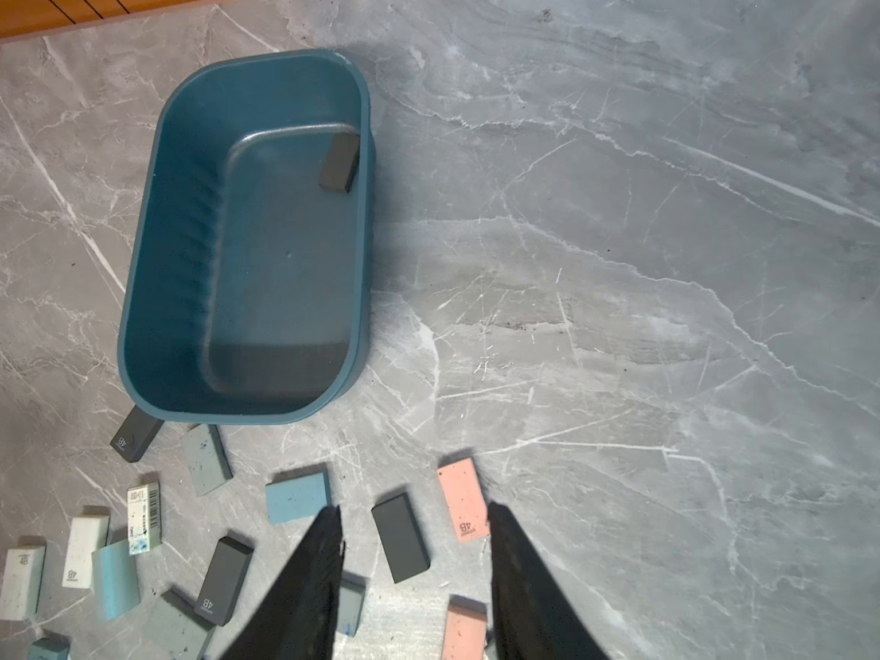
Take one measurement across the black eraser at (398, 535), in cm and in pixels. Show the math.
True size ≈ 2.8 cm
Edge pixels: (381, 541), (421, 528)
Size in the image = √((421 − 381)² + (541 − 528)²) = 42 px
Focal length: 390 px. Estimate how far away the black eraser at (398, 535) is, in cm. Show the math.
Distance from the camera = focal length × true size / size in the image = 390 × 2.8 / 42 = 26.0 cm
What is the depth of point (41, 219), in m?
0.372
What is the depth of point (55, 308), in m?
0.348
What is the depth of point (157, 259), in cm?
28.1
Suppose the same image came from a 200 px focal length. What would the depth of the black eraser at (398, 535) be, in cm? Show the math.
Distance from the camera = focal length × true size / size in the image = 200 × 2.8 / 42 = 13.3 cm
